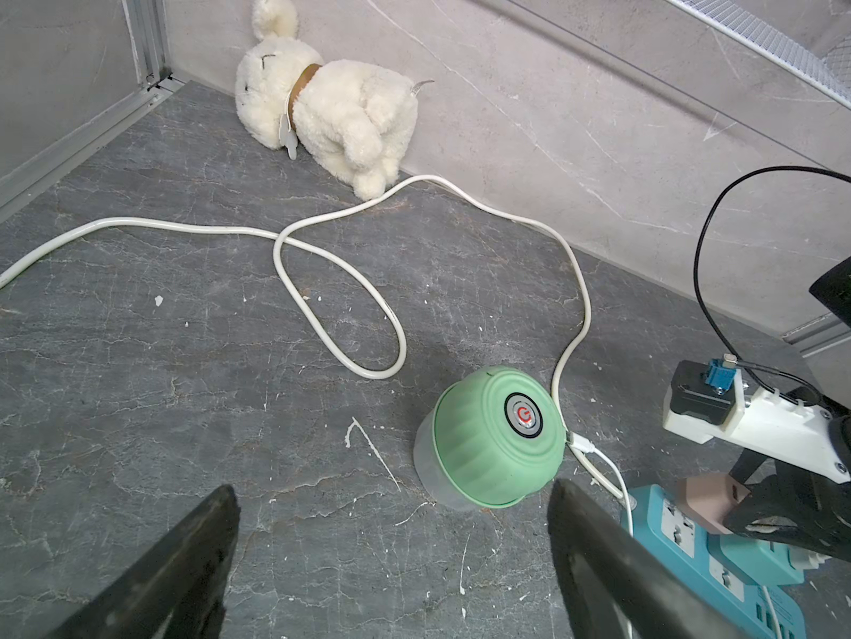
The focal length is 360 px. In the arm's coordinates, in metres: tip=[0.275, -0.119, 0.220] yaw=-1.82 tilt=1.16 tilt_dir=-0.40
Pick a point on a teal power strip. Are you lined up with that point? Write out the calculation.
Teal power strip: pixel (667, 533)
Where the gripper would land if lowered vertically: (297, 569)
Gap right in the image ~ 0.321 m
Gap up in the image ~ 0.030 m
Image right, in the arm's axes = (cos(yaw), sin(yaw)) = (cos(-1.82), sin(-1.82)) = (-0.247, -0.969)
Image up, in the arm's axes = (-sin(yaw), cos(yaw)) = (0.969, -0.247)
Move = gap right * image right + gap up * image up = 0.321 * (-0.247, -0.969) + 0.030 * (0.969, -0.247) = (-0.050, -0.318) m
New position = tip + move = (0.275, -0.119) + (-0.050, -0.318) = (0.225, -0.437) m
Distance to move = sqrt((-0.050)**2 + (-0.318)**2) = 0.322 m
Lined up (within 0.02 m)? 0.322 >= 0.02, so no
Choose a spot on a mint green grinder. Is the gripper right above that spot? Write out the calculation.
Mint green grinder: pixel (490, 442)
Where the gripper would land if lowered vertically: (297, 569)
Gap right in the image ~ 0.098 m
Gap up in the image ~ 0.058 m
Image right, in the arm's axes = (cos(yaw), sin(yaw)) = (cos(-1.82), sin(-1.82)) = (-0.247, -0.969)
Image up, in the arm's axes = (-sin(yaw), cos(yaw)) = (0.969, -0.247)
Move = gap right * image right + gap up * image up = 0.098 * (-0.247, -0.969) + 0.058 * (0.969, -0.247) = (0.032, -0.109) m
New position = tip + move = (0.275, -0.119) + (0.032, -0.109) = (0.307, -0.228) m
Distance to move = sqrt(0.032**2 + (-0.109)**2) = 0.114 m
Lined up (within 0.02 m)? 0.114 >= 0.02, so no
